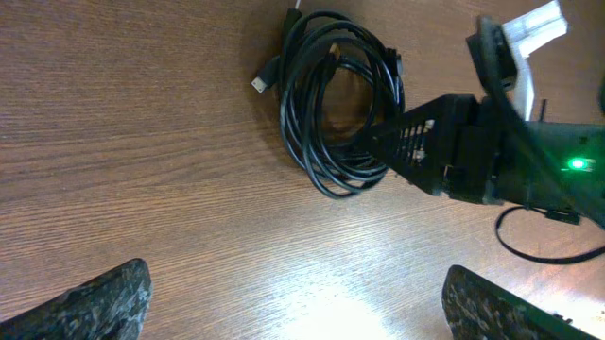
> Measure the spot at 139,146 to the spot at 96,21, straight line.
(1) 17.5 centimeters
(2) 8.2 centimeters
2
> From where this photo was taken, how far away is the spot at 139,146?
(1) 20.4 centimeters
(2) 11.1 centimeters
1
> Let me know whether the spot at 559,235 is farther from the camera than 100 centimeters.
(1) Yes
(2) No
2
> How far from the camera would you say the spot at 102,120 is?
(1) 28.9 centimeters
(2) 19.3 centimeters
2
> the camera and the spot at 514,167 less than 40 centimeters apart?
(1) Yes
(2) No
1
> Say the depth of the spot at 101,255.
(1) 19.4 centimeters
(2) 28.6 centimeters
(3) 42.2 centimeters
1
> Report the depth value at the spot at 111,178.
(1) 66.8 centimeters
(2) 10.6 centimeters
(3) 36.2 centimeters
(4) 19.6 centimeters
4
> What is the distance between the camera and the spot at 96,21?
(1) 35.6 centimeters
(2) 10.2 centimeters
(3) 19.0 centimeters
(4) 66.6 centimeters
3
